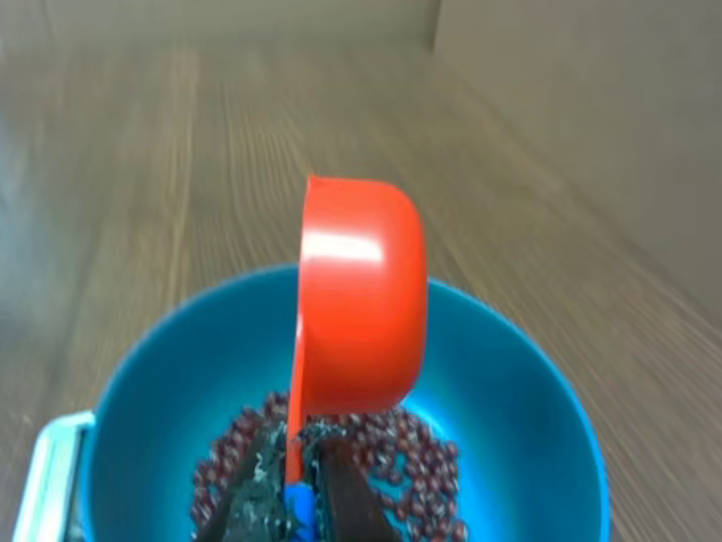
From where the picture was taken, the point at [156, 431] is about 20 centimetres away.
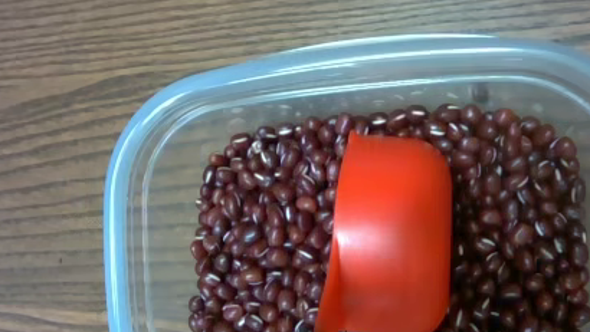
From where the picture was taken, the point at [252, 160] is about 17 centimetres away.
